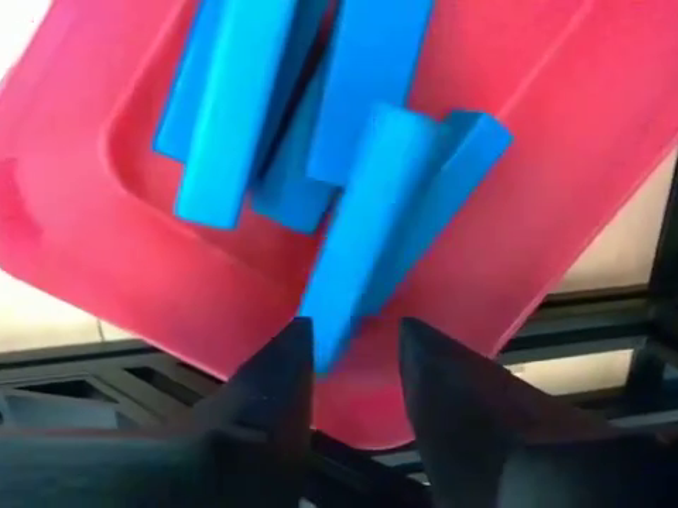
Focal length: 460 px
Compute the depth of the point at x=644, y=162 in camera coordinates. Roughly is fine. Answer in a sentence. The camera sees the point at x=644, y=162 at a depth of 12 cm.
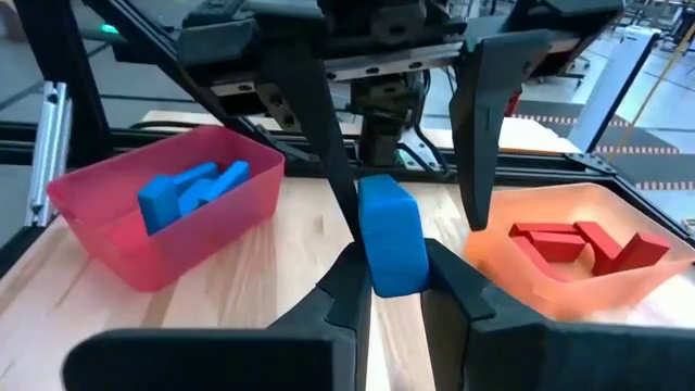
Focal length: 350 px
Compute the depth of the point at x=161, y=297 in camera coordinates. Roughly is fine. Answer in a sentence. The camera sees the point at x=161, y=297 at a depth of 30 cm.
